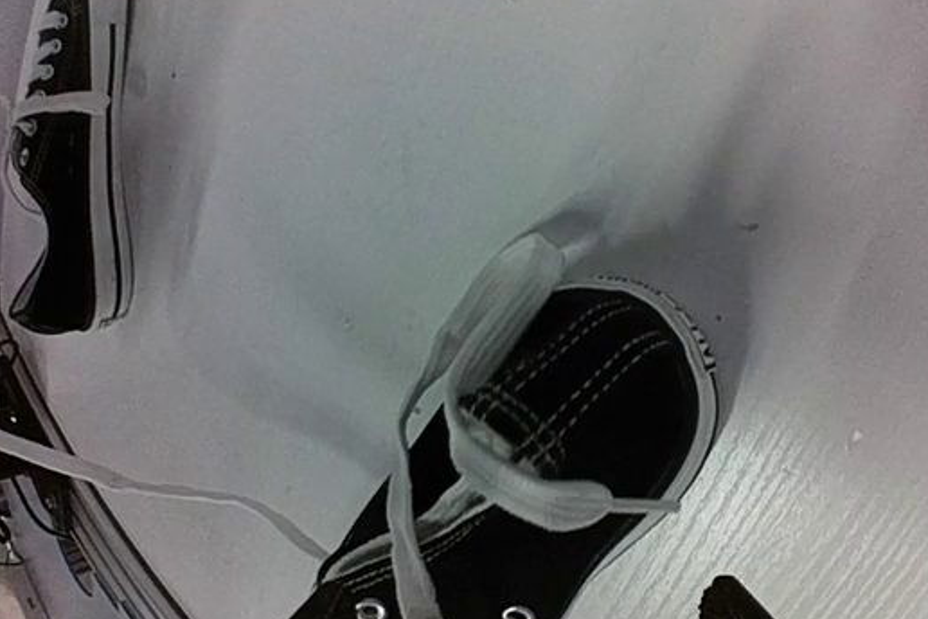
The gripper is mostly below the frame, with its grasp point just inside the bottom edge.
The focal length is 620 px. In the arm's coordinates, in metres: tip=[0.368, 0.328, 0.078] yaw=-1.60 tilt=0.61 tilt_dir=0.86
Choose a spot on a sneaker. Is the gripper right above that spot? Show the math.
Sneaker: at (576, 389)
Spot straight below the gripper: (632, 510)
Gap right in the picture ~ -0.004 m
Gap up in the picture ~ 0.033 m
Picture right, in the arm's axes = (cos(yaw), sin(yaw)) = (cos(-1.60), sin(-1.60)) = (-0.029, -1.000)
Picture up, in the arm's axes = (-sin(yaw), cos(yaw)) = (1.000, -0.029)
Move = gap right * picture right + gap up * picture up = -0.004 * (-0.029, -1.000) + 0.033 * (1.000, -0.029) = (0.033, 0.003) m
Target = tip + move = (0.368, 0.328) + (0.033, 0.003) = (0.401, 0.331) m
Length of the move = sqrt(0.033**2 + 0.003**2) = 0.033 m
Lined up (within 0.02 m)? 0.033 >= 0.02, so no
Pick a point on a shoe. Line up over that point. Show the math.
Shoe: at (65, 114)
Spot straight below the gripper: (632, 510)
Gap right in the picture ~ -0.317 m
Gap up in the picture ~ 0.137 m
Picture right, in the arm's axes = (cos(yaw), sin(yaw)) = (cos(-1.60), sin(-1.60)) = (-0.029, -1.000)
Picture up, in the arm's axes = (-sin(yaw), cos(yaw)) = (1.000, -0.029)
Move = gap right * picture right + gap up * picture up = -0.317 * (-0.029, -1.000) + 0.137 * (1.000, -0.029) = (0.146, 0.313) m
Target = tip + move = (0.368, 0.328) + (0.146, 0.313) = (0.514, 0.641) m
Length of the move = sqrt(0.146**2 + 0.313**2) = 0.345 m
Lined up before moving (within 0.02 m)? 0.345 >= 0.02, so no
